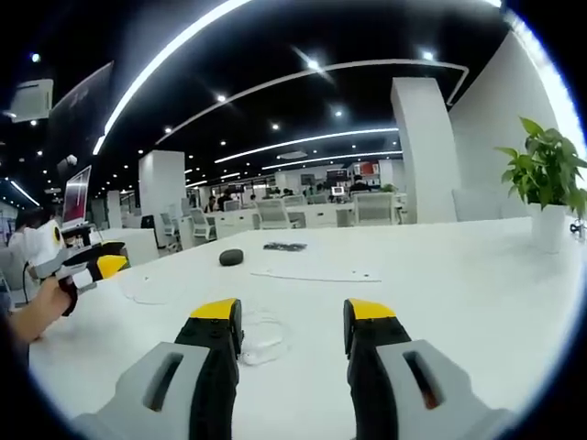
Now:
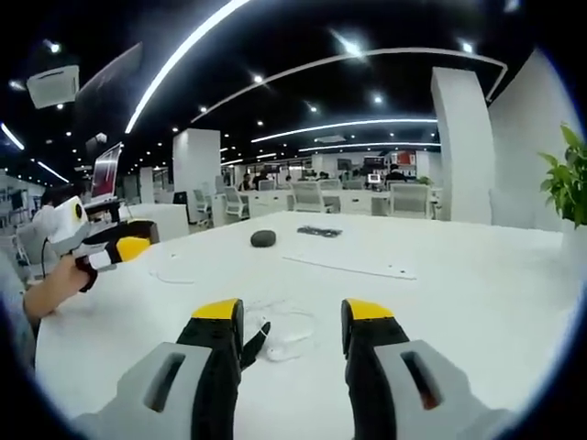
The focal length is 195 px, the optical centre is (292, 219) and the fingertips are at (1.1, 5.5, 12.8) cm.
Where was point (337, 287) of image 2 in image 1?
[305, 296]
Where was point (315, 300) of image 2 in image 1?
[285, 309]
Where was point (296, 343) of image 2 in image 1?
[270, 347]
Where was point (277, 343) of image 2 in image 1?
[252, 348]
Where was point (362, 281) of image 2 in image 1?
[328, 288]
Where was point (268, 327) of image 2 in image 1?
[242, 335]
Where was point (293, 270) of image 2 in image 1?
[262, 284]
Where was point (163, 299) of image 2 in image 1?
[141, 320]
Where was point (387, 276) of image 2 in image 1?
[351, 281]
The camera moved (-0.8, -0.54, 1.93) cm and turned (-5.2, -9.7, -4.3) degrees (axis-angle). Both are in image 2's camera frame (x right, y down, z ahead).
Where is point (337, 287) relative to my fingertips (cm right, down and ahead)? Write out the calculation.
In image 1: (305, 296)
Lens distortion: small
Without the rotation = (305, 296) rotated by (5.2, 9.7, 4.3) degrees = (333, 280)
Parallax in y = 280 - 287 = -7 px, too small to triangulate
Depth by eye: about 30.0 cm
Right of the camera: about 7.5 cm
Down from the camera: about 11.3 cm
Offset = (right, down, depth) - fingertips = (7.5, 11.3, 30.0) - (1.1, 5.5, 12.8) = (6.4, 5.8, 17.2) cm
Would closing now pinch that exact spot? no
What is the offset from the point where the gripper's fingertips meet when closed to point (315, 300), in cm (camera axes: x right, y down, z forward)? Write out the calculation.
In image 1: (285, 309)
Lens distortion: too large to triangulate
Depth by eye: about 26.9 cm
Right of the camera: about 3.5 cm
Down from the camera: about 12.0 cm
Offset = (right, down, depth) - fingertips = (3.5, 12.0, 26.9) - (1.1, 5.5, 12.8) = (2.4, 6.5, 14.1) cm
Would closing now pinch that exact spot? no
